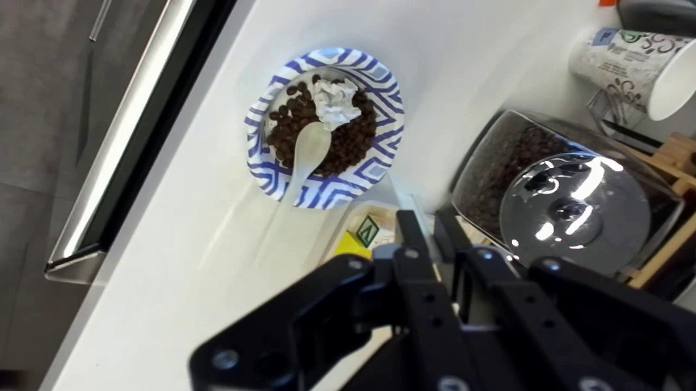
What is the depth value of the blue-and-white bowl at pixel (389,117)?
Approx. 37.7 cm
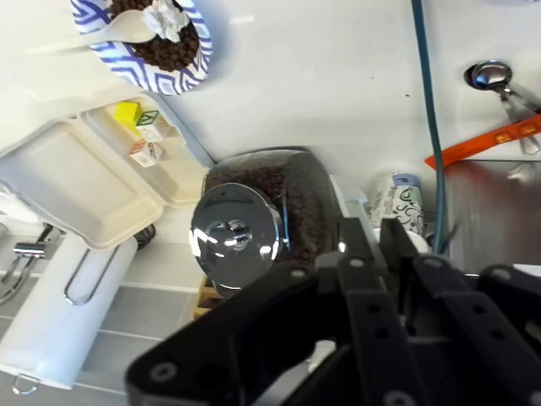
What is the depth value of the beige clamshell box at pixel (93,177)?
Approx. 71.4 cm
